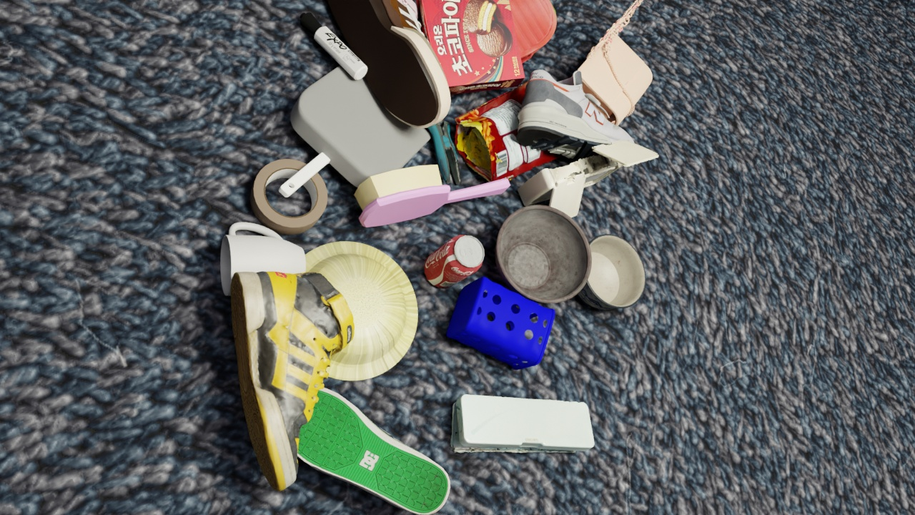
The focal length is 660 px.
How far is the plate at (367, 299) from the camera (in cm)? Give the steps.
Edges: (355, 241), (355, 381)
Real size ≈ 17.9 cm
Size in pixels = 381 - 241 = 140 px
Distance from the camera = focal length * real size / size in pixels = 660 * 17.9 / 140 = 84.4 cm
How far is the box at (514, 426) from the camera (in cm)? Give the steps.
Edges: (451, 423), (591, 423)
Real size ≈ 18.8 cm
Size in pixels = 591 - 451 = 140 px
Distance from the camera = focal length * real size / size in pixels = 660 * 18.8 / 140 = 88.6 cm
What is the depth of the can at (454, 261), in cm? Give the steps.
Edges: (426, 278), (482, 244)
Real size ≈ 8.8 cm
Size in pixels = sqrt((482 - 426)^2 + (278 - 244)^2) = 66 px
Distance from the camera = focal length * real size / size in pixels = 660 * 8.8 / 66 = 88.0 cm
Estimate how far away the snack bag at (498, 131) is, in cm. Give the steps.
Edges: (456, 119), (557, 157)
Real size ≈ 16.8 cm
Size in pixels = sqrt((557 - 456)^2 + (157 - 119)^2) = 108 px
Distance from the camera = focal length * real size / size in pixels = 660 * 16.8 / 108 = 102.7 cm
